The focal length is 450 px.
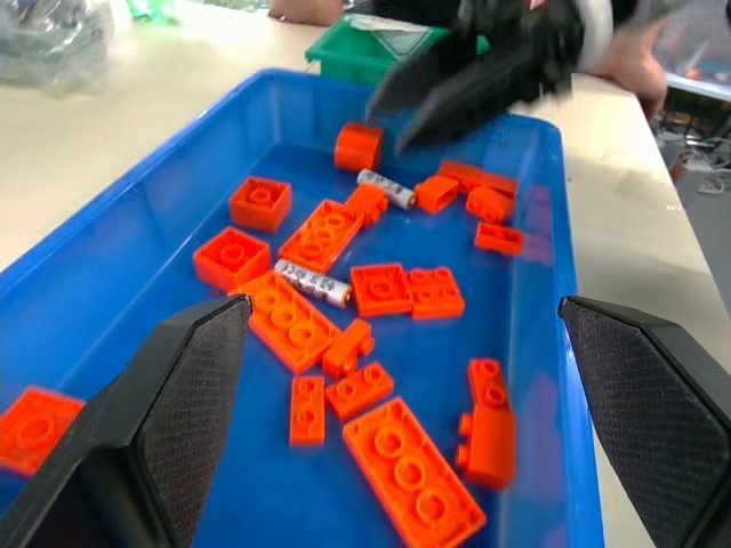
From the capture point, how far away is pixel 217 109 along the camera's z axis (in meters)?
0.284

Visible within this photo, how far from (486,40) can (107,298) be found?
0.768ft

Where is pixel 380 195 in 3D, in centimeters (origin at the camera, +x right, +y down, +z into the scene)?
(1.0, -5.5, 30.1)

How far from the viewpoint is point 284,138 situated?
1.188 ft

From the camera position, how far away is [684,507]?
0.062 meters

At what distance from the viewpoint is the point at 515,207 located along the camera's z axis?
1.031 ft

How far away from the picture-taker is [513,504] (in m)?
0.172

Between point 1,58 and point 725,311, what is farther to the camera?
point 1,58

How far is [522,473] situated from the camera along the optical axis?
17.2 cm

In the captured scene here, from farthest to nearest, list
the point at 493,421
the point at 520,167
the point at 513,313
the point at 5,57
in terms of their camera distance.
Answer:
the point at 5,57 → the point at 520,167 → the point at 513,313 → the point at 493,421

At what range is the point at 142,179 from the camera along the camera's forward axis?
0.226 metres

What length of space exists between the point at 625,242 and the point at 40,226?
39.6cm

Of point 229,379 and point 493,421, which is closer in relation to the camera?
point 229,379

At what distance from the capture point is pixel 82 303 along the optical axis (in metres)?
0.205

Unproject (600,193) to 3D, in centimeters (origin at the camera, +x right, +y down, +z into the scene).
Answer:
(19.8, -7.1, 37.5)

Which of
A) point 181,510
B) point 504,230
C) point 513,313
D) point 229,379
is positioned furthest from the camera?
point 504,230

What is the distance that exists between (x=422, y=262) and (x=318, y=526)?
15.9cm

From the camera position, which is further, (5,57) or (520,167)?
(5,57)

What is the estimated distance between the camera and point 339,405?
0.199 meters

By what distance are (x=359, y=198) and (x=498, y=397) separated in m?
0.157

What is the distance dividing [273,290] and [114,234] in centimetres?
8.1

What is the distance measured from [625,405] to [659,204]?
1.231 ft

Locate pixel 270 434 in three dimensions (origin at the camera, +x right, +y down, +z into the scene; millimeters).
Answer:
(-41, 69, 196)
